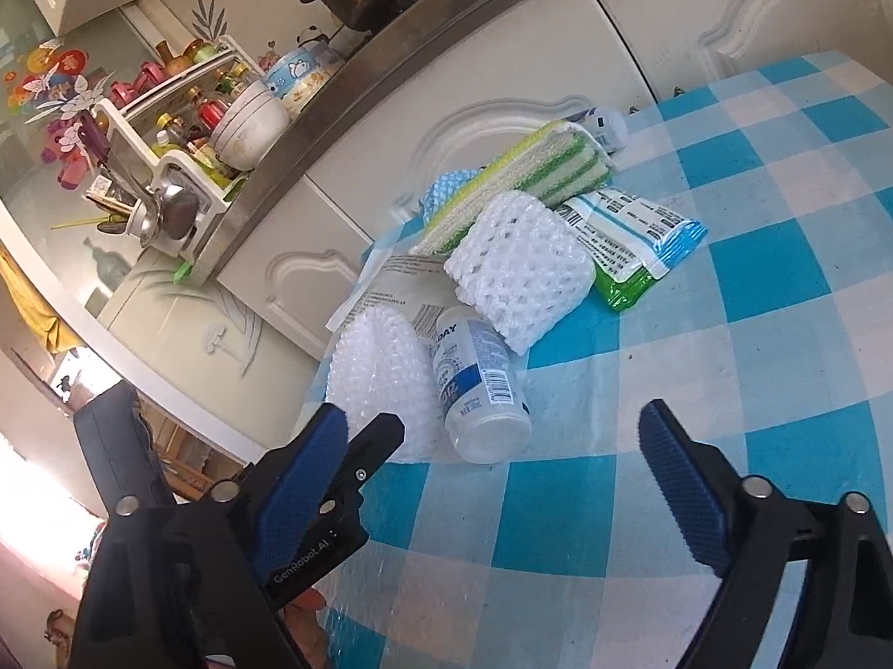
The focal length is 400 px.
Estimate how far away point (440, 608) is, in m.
0.150
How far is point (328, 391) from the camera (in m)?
0.215
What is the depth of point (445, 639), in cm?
13.6
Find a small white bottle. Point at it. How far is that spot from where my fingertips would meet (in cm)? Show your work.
Where the fingertips would meet: pixel (500, 409), depth ~ 12.9 cm
Small white bottle: pixel (485, 409), depth ~ 17.1 cm
Ahead = object depth - fingertip depth = 17.1 - 12.9 = 4.2 cm
Right of the fingertips ~ -0.6 cm
Down from the fingertips ~ 1.2 cm
Straight-line distance = sqrt(ahead**2 + right**2 + down**2) = sqrt(4.2**2 + (-0.6)**2 + 1.2**2) = 4.4 cm
